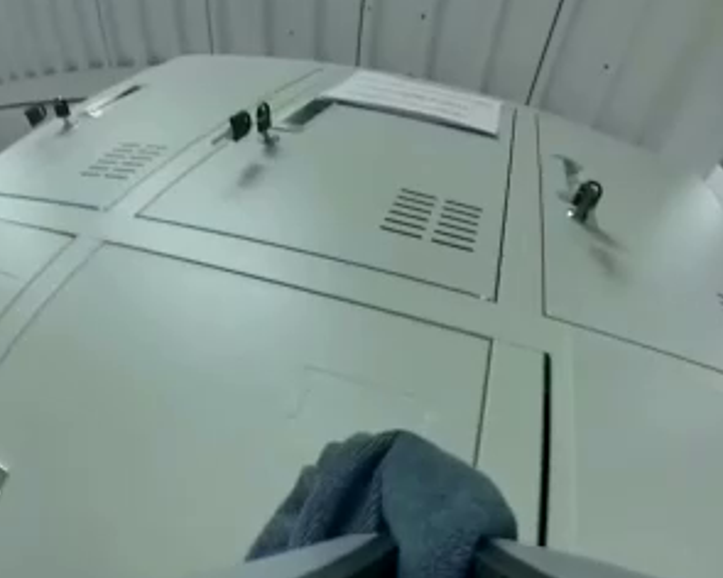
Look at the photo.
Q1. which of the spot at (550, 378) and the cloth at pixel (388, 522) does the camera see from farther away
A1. the spot at (550, 378)

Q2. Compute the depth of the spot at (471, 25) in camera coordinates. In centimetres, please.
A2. 130.1 centimetres

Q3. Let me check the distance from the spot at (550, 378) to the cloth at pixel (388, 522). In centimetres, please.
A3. 12.4 centimetres

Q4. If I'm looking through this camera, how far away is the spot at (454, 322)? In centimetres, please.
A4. 20.1 centimetres

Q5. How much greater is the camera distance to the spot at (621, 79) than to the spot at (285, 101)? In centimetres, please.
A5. 75.3 centimetres

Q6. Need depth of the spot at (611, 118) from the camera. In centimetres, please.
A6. 130.3 centimetres

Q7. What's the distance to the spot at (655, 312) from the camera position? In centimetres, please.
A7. 21.6 centimetres

